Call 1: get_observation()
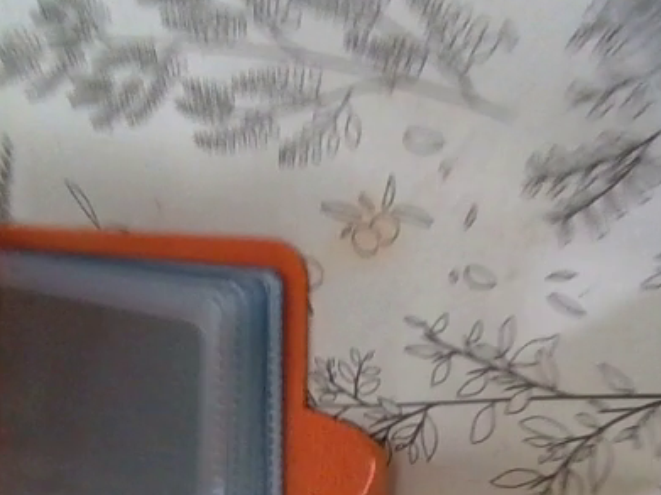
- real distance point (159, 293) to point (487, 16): 7.2 cm
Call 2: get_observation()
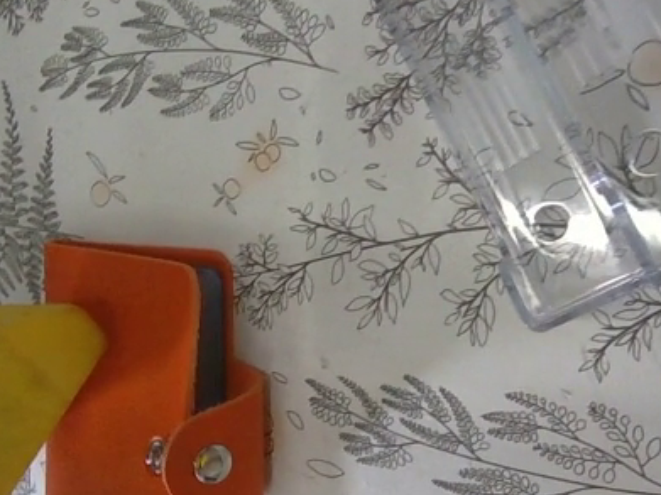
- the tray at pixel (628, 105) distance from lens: 12.9 cm
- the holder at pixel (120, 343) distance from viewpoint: 19.0 cm
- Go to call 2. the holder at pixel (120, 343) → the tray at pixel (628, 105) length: 14.4 cm
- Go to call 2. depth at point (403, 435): 15.9 cm
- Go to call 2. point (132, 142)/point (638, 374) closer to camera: point (638, 374)
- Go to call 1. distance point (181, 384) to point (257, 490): 2.3 cm
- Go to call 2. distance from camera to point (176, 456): 15.9 cm
